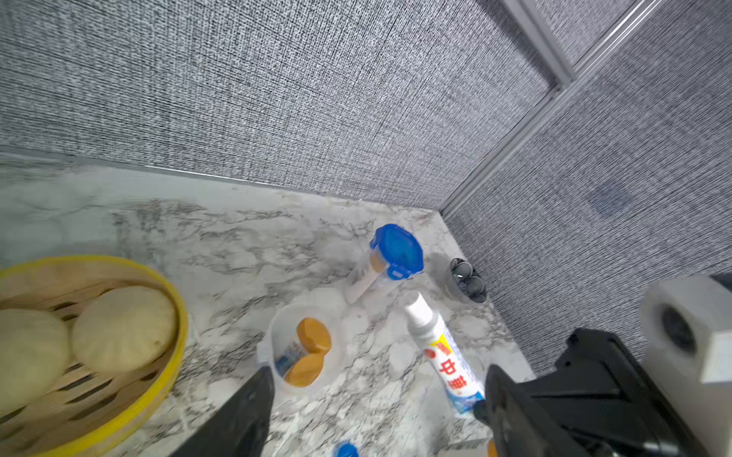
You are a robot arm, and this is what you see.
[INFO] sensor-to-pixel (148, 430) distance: 0.243 m
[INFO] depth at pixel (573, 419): 0.127 m
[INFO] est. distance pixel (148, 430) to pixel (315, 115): 0.464 m
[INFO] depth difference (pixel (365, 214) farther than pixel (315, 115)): 0.148 m
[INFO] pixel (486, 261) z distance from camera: 0.805 m
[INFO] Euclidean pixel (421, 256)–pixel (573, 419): 0.280 m
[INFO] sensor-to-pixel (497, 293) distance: 0.780 m
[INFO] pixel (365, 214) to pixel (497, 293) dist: 0.475 m
